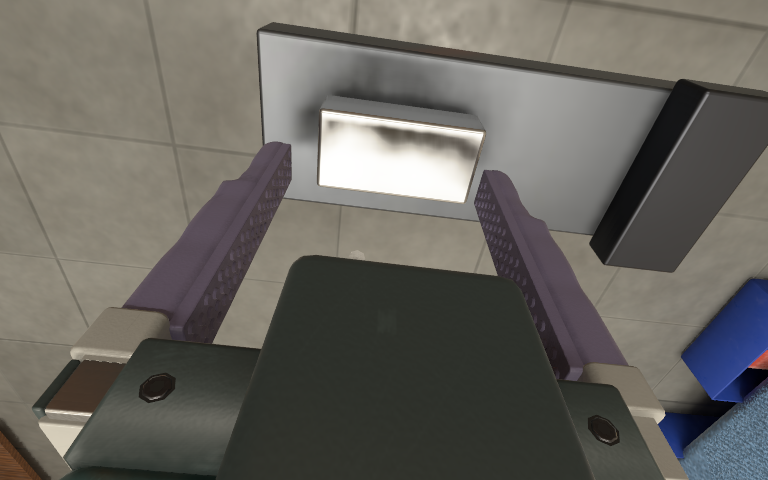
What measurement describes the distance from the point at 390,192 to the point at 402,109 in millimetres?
36

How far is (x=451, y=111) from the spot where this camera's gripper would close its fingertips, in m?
0.044

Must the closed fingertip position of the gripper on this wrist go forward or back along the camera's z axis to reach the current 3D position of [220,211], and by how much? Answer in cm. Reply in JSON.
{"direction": "back", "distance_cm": 5.5}

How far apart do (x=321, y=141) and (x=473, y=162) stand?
2.59 inches

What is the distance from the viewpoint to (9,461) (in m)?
2.121

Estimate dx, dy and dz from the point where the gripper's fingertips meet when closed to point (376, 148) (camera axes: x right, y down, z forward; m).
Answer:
(-0.004, -0.011, -0.002)

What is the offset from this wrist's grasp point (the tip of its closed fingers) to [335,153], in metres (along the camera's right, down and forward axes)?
(-0.022, -0.009, -0.001)

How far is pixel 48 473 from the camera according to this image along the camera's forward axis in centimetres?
238.8

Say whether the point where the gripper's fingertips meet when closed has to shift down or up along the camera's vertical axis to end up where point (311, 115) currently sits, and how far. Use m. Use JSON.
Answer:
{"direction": "up", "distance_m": 0.029}

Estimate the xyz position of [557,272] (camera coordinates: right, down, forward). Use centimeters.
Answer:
(4.9, 0.9, 10.8)

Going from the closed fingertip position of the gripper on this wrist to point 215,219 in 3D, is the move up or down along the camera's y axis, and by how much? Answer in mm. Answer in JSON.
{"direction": "down", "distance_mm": 23}

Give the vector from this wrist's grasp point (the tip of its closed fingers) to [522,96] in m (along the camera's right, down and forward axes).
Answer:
(0.061, -0.036, 0.006)

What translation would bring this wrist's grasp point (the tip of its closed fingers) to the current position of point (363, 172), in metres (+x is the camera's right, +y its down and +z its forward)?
(-0.010, -0.002, 0.004)

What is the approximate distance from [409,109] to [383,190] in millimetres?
37

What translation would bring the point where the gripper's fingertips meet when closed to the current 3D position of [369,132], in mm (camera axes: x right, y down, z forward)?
(-7, -16, -6)

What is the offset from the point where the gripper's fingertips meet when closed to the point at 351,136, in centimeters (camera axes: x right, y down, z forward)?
(-1.5, -1.5, -0.5)

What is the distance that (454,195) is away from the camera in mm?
177

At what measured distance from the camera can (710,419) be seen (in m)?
1.871

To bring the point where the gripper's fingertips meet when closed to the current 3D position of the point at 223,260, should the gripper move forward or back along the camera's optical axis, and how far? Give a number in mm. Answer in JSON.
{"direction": "back", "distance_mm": 70}

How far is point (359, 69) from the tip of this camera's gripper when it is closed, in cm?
4.7
